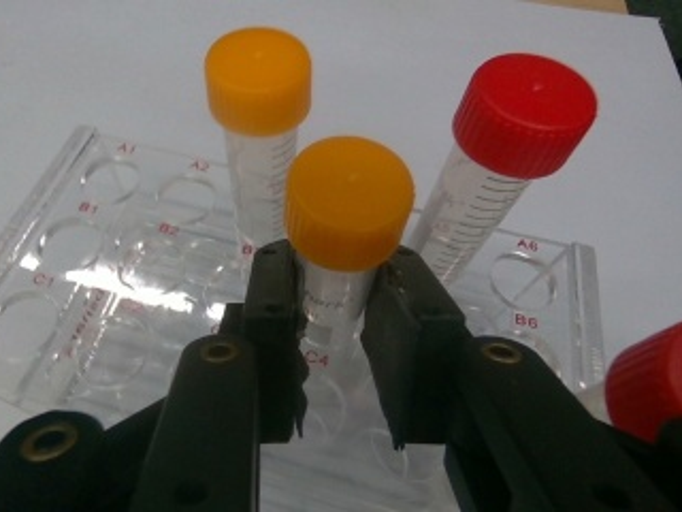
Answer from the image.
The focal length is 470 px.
**Question:** Looking from the bottom of the picture upward, is the red cap located at <525, 116> seen later than the orange-capped tube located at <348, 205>?
**Answer:** yes

**Question:** With left and right reversed by mistake, which of the orange-capped tube or the red cap located at <525, 116> would be picked as 'the one on the right'?
**Answer:** the orange-capped tube

**Question:** In a Ken Burns effect going from the orange-capped tube to the red cap located at <525, 116>, does the view drift left or right?
**Answer:** right

